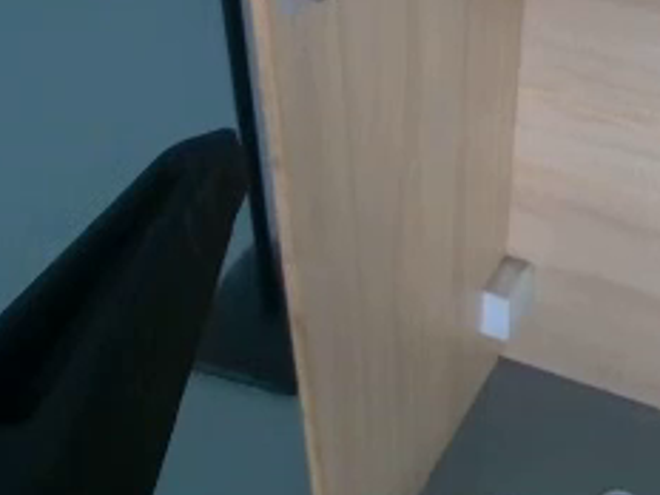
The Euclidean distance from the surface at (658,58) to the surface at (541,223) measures 28.9 cm.
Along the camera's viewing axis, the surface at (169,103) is 197.1 cm out.
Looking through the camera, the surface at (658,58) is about 94.1 cm away.
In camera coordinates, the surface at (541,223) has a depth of 115.7 cm.
